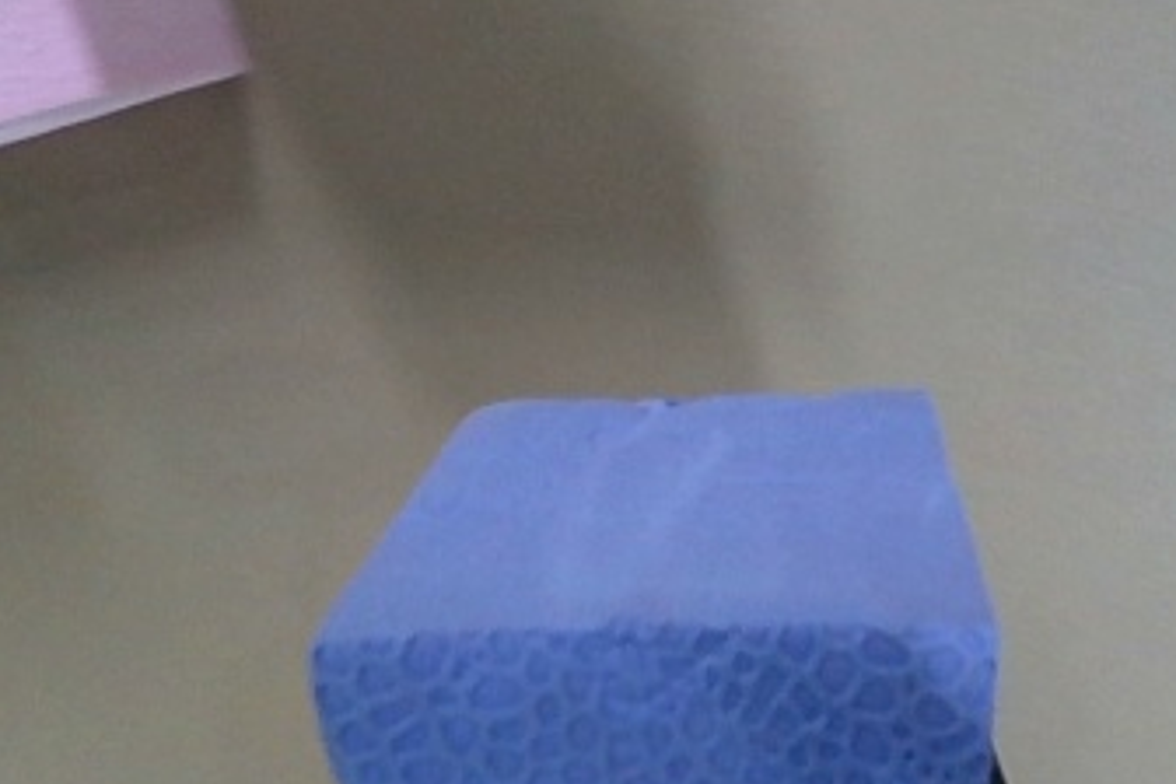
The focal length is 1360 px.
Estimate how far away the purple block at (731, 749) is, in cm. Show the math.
True size ≈ 5.8 cm
Edges: (333, 761), (987, 742)
Apparent size = sqrt((987 - 333)^2 + (761 - 742)^2) = 654 px
Depth = focal length * true size / apparent size = 1360 * 5.8 / 654 = 12.1 cm
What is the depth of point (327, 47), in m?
0.267
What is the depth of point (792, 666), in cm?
11.7
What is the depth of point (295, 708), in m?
0.300
